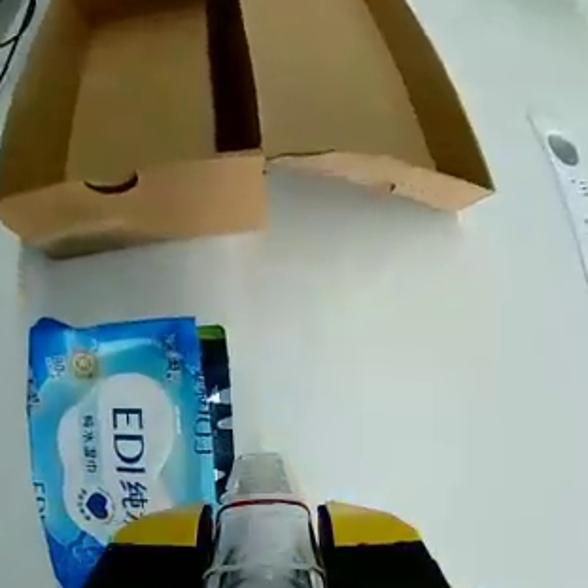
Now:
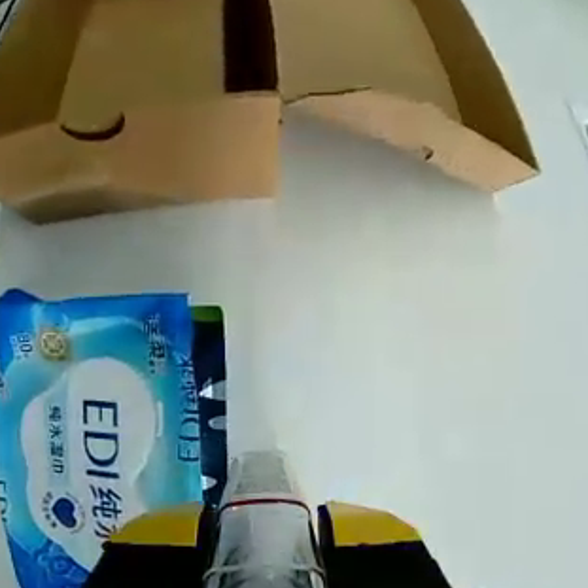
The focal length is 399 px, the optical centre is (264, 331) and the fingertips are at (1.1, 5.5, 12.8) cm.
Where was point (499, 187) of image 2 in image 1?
[462, 206]
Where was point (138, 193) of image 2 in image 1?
[148, 233]
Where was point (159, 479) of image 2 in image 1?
[179, 471]
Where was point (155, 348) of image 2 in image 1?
[172, 363]
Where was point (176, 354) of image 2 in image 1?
[189, 367]
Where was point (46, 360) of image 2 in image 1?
[77, 377]
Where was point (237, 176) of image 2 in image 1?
[231, 216]
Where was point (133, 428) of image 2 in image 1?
[155, 430]
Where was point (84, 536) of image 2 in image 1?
[114, 525]
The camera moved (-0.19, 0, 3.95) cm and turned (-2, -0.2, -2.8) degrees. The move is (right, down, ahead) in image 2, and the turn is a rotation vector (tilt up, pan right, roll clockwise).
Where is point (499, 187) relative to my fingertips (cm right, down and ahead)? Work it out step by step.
Same point in image 1: (462, 206)
Lens distortion: too large to triangulate
Depth ≈ 20.1 cm
Right of the camera ≈ 14.3 cm
Down from the camera ≈ -8.8 cm
Offset = (right, down, depth) − fingertips = (14.3, -8.8, 20.1) − (1.1, 5.5, 12.8) = (13.2, -14.3, 7.3) cm
Between the fingers? no
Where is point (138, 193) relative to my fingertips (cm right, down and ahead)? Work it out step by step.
Same point in image 1: (148, 233)
Lens distortion: too large to triangulate
Depth ≈ 20.0 cm
Right of the camera ≈ -6.8 cm
Down from the camera ≈ -7.5 cm
Offset = (right, down, depth) − fingertips = (-6.8, -7.5, 20.0) − (1.1, 5.5, 12.8) = (-7.9, -13.0, 7.2) cm
Between the fingers? no
